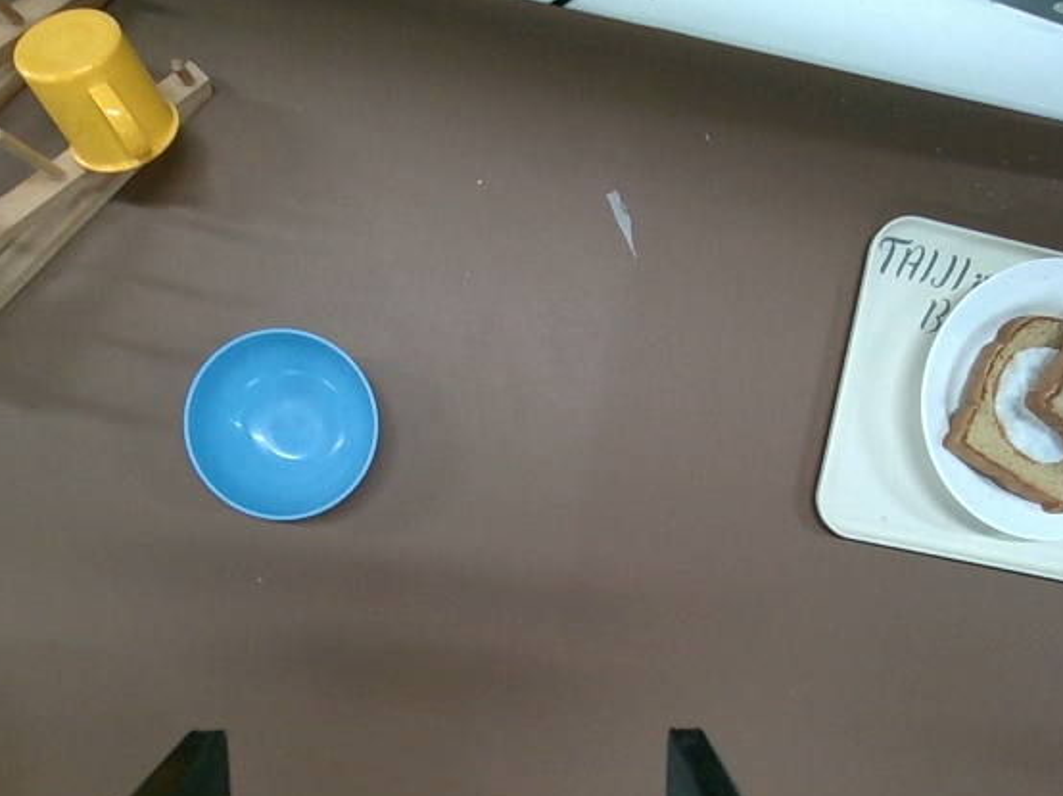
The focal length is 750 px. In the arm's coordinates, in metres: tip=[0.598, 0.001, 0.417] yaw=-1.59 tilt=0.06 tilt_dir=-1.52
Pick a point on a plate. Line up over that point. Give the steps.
Plate: at (281, 407)
Where the gripper would land: (451, 497)
Offset right in the picture ≈ -0.126 m
Offset up in the picture ≈ 0.074 m
Picture right, in the arm's axes = (cos(yaw), sin(yaw)) = (cos(-1.59), sin(-1.59)) = (-0.019, -1.000)
Picture up, in the arm's axes = (-sin(yaw), cos(yaw)) = (1.000, -0.019)
Move = offset right × picture right + offset up × picture up = -0.126 × (-0.019, -1.000) + 0.074 × (1.000, -0.019) = (0.076, 0.125) m
Goal = tip + move = (0.598, 0.001) + (0.076, 0.125) = (0.674, 0.126) m
Length of the move = √(0.076² + 0.125²) = 0.146 m
Lined up before moving (within 0.02 m)? 0.146 ≥ 0.02, so no
